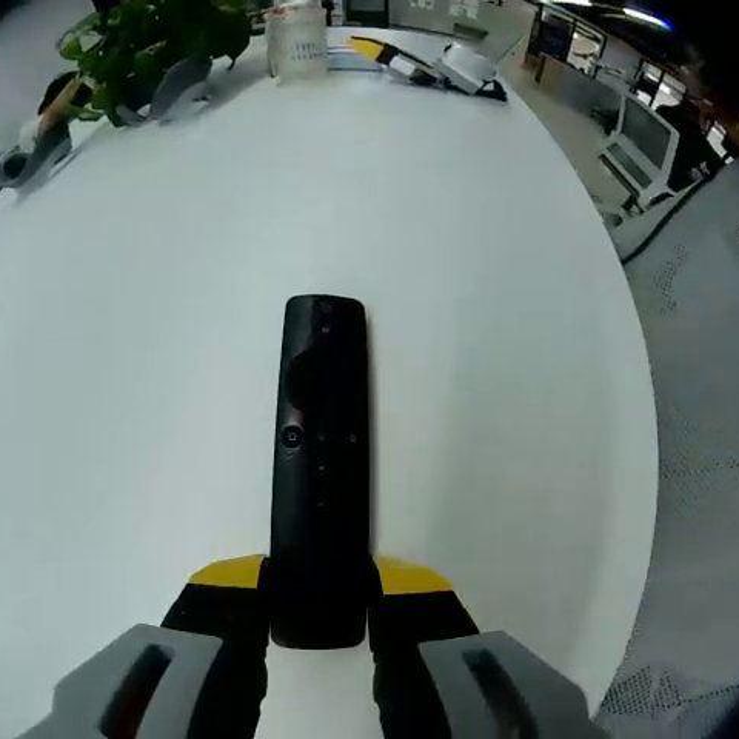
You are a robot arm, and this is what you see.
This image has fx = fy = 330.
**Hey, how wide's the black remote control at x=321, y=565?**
~3.4 cm

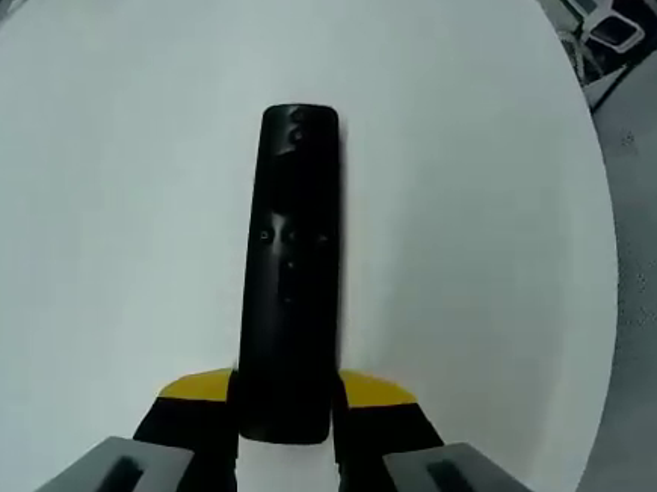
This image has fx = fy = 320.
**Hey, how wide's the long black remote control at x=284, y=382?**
~3.6 cm

